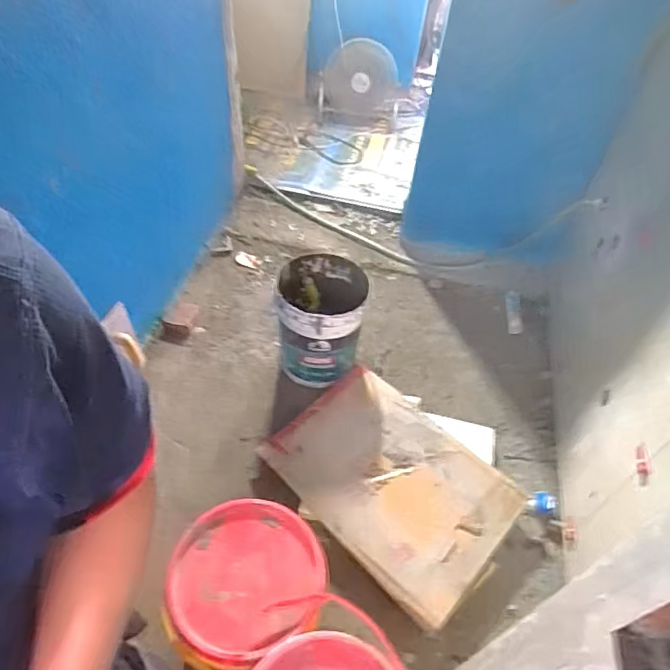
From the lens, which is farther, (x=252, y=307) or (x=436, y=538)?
(x=252, y=307)

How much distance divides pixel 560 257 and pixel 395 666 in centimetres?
159.3

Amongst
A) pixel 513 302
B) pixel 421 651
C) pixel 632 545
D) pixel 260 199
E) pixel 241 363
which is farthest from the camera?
pixel 260 199

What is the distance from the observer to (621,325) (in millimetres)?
1716

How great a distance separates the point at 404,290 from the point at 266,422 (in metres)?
0.795

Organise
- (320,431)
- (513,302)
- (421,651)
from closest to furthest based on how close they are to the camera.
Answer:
(421,651) < (320,431) < (513,302)

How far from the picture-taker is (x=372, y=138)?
270.3 centimetres

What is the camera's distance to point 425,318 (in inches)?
78.84

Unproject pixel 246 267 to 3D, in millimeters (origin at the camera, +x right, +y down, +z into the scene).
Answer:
(-368, -281, 2151)

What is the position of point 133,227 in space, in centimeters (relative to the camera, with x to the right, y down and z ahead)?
(-77.7, -41.7, 200.3)

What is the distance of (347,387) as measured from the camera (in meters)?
1.698

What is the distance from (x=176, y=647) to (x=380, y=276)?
1473mm

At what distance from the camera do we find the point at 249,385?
176.2 cm

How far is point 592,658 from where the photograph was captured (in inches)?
23.06

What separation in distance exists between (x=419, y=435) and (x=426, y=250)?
38.69 inches

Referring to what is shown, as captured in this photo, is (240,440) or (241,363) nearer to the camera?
(240,440)

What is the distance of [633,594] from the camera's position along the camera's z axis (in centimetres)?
53.9

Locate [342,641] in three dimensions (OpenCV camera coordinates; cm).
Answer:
(1.3, 56.7, 96.2)

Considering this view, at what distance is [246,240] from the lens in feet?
7.336

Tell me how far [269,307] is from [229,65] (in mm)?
898

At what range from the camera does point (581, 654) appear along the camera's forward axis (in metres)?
0.609

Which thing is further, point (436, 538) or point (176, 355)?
point (176, 355)

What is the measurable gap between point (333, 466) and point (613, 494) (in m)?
0.737
